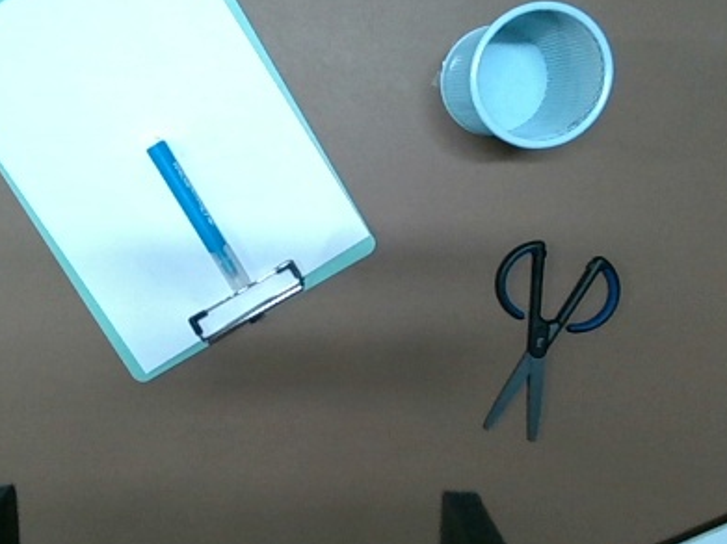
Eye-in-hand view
Before approaching the blue marker @ x=177, y=181, the arm must first move 65 millimetres left and 66 millimetres up.
The arm's lateral step to align the jaws with the clipboard @ x=123, y=49 is 105 millimetres left.
The clipboard @ x=123, y=49 appears at a camera distance of 537 millimetres.
From the lens, the blue marker @ x=177, y=181 is about 539 millimetres away.
